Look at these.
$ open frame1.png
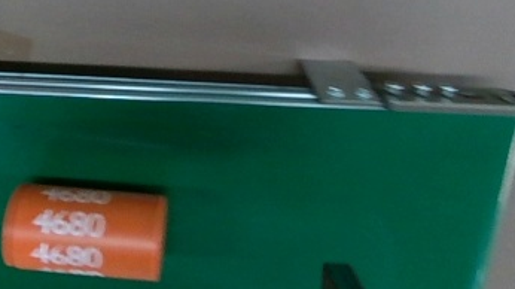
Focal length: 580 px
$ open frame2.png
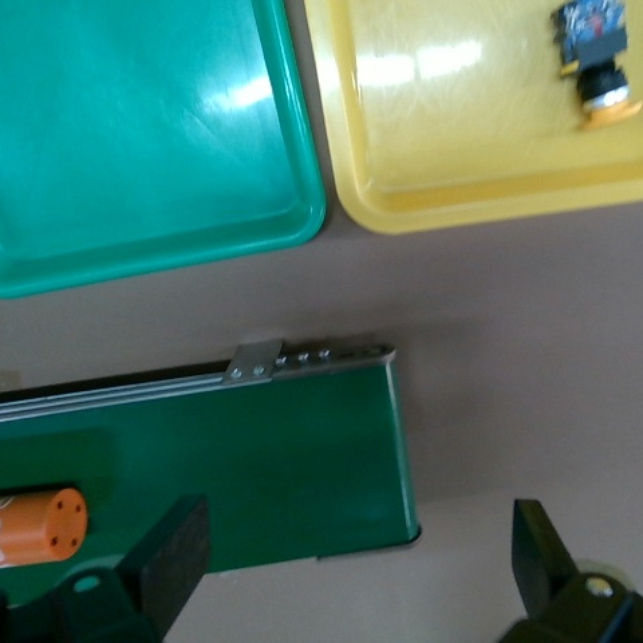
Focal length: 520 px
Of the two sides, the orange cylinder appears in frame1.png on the left.
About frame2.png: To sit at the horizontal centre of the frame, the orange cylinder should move right.
